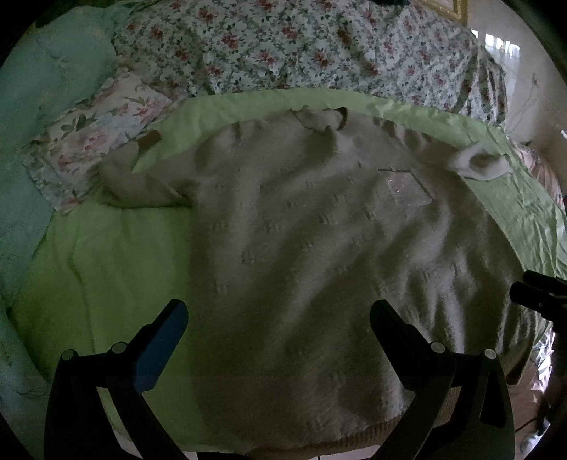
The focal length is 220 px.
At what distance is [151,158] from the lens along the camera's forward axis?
0.38m

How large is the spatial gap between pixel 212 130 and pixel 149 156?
14.5 cm

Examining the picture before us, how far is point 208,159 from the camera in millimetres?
352

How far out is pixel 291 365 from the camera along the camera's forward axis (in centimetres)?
17.5

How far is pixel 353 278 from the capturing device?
0.22 metres

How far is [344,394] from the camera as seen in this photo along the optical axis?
0.502 ft

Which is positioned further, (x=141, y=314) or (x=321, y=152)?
(x=321, y=152)

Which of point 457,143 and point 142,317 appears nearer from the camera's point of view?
point 142,317

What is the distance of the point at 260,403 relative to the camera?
6.05 inches

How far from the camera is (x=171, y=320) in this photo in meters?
0.09

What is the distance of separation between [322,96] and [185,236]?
0.48m

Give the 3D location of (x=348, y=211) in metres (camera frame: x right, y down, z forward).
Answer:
(0.093, -0.035, 0.284)

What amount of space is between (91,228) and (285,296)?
0.35 meters

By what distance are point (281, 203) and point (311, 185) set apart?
5.8 cm

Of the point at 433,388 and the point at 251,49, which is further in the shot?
the point at 251,49

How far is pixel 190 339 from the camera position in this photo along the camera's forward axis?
0.628 ft

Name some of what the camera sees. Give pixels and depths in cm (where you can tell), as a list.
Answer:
- floral pillow [92, 134]
- floral quilt [284, 46]
- green sheet [117, 255]: 25.2 cm
- teal cover [46, 71]
- beige knit sweater [319, 248]: 24.9 cm

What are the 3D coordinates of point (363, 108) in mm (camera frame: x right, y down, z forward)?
(213, -329, 463)
